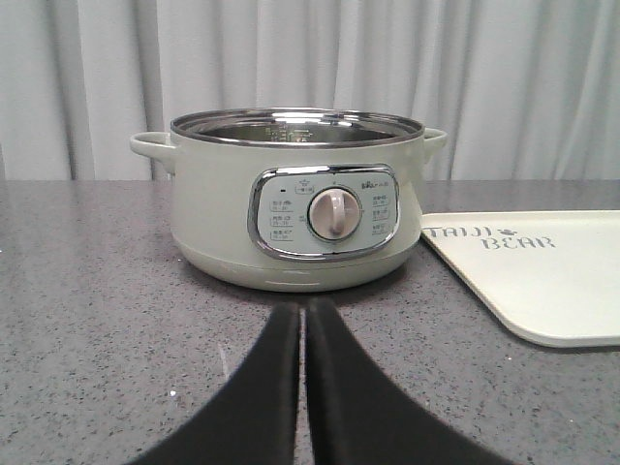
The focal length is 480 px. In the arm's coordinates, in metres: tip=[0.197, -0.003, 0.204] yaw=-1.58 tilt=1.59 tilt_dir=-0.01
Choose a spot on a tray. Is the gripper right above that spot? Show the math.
Tray: at (543, 268)
Spot straight below the gripper: below the image
Gap right in the image ≈ 0.243 m
Gap up in the image ≈ 0.310 m
Image right, in the arm's axes = (cos(yaw), sin(yaw)) = (cos(-1.58), sin(-1.58)) = (-0.009, -1.000)
Image up, in the arm's axes = (-sin(yaw), cos(yaw)) = (1.000, -0.009)
Move = gap right × image right + gap up × image up = 0.243 × (-0.009, -1.000) + 0.310 × (1.000, -0.009) = (0.308, -0.246) m
Goal = tip + move = (0.197, -0.003) + (0.308, -0.246) = (0.505, -0.249) m
Length of the move = √(0.308² + (-0.246)²) = 0.394 m
Lined up (within 0.02 m)? 0.394 ≥ 0.02, so no
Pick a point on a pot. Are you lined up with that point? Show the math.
Pot: at (295, 199)
Spot straight below the gripper: below the image
Gap right in the image ≈ 0.002 m
Gap up in the image ≈ 0.234 m
Image right, in the arm's axes = (cos(yaw), sin(yaw)) = (cos(-1.58), sin(-1.58)) = (-0.009, -1.000)
Image up, in the arm's axes = (-sin(yaw), cos(yaw)) = (1.000, -0.009)
Move = gap right × image right + gap up × image up = 0.002 × (-0.009, -1.000) + 0.234 × (1.000, -0.009) = (0.234, -0.004) m
Goal = tip + move = (0.197, -0.003) + (0.234, -0.004) = (0.431, -0.007) m
Length of the move = √(0.234² + (-0.004)²) = 0.234 m
Lined up (within 0.02 m)? 0.234 ≥ 0.02, so no
